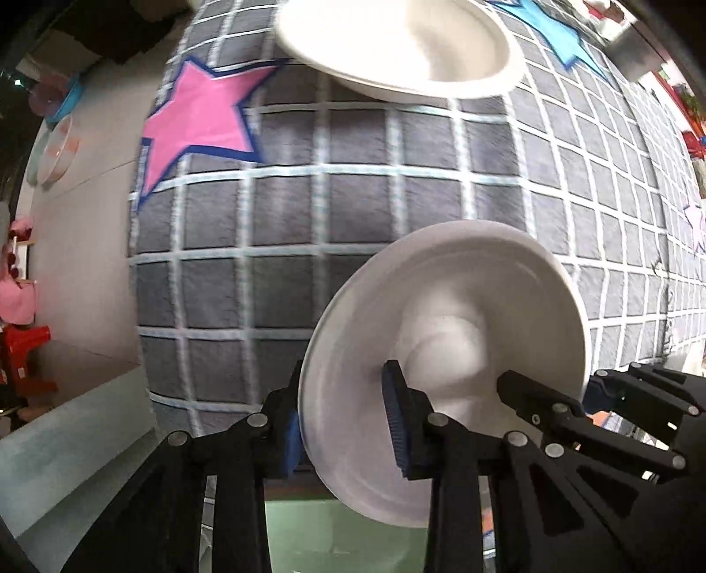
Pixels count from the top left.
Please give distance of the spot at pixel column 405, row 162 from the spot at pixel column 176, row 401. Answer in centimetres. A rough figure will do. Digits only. 23
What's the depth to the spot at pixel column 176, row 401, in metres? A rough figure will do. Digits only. 0.16
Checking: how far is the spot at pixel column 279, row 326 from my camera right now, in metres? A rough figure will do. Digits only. 0.16
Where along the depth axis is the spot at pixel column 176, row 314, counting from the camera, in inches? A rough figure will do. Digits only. 6
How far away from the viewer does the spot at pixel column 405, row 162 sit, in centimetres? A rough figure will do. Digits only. 15
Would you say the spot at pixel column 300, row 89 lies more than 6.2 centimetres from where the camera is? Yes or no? Yes.
